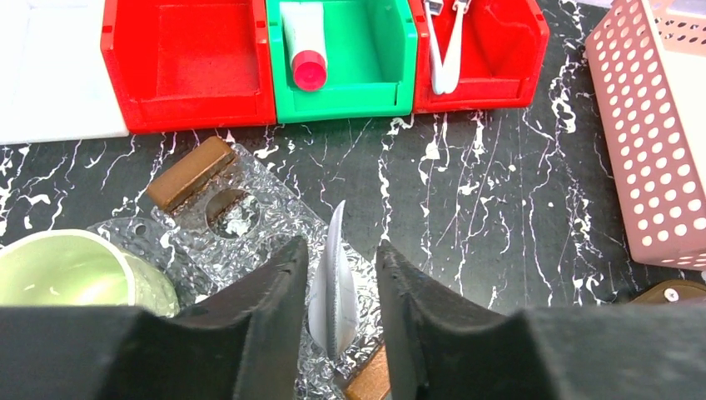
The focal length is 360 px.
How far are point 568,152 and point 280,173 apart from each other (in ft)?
0.940

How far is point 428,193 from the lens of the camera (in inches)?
12.92

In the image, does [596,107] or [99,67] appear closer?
[99,67]

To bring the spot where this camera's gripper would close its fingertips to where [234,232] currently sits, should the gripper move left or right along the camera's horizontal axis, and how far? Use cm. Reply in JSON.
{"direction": "left", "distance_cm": 7.0}

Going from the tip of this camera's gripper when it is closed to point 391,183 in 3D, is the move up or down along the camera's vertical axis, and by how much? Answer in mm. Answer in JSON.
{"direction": "up", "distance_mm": 36}

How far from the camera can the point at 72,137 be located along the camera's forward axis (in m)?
0.294

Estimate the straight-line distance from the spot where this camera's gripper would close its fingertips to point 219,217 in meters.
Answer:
0.124

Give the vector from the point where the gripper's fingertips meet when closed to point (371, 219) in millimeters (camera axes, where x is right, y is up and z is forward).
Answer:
(24, 4, 164)

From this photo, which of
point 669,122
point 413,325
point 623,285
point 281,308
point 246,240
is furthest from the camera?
point 623,285

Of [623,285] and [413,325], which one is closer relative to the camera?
[413,325]

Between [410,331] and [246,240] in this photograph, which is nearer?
[410,331]

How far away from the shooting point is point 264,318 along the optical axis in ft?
0.245

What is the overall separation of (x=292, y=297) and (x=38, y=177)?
308mm

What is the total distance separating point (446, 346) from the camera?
0.162 ft

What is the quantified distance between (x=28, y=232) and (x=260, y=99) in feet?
0.690

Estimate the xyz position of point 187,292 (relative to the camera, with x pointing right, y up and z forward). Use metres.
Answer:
(-0.122, -0.069, 0.275)

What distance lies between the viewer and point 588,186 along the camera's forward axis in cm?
34.8

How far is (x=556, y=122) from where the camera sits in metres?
0.373

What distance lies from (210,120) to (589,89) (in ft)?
1.308

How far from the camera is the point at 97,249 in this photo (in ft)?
0.675

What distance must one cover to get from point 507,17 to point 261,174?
11.21 inches

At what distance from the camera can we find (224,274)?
22.1 centimetres

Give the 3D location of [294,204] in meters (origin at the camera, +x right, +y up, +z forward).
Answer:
(-0.035, -0.001, 0.241)

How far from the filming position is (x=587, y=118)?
37.8 cm

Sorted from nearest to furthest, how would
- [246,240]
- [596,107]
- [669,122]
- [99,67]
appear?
[246,240]
[669,122]
[99,67]
[596,107]

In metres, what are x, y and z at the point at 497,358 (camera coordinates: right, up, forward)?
(0.017, -0.018, 0.041)

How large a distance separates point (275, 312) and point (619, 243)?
14.29 inches
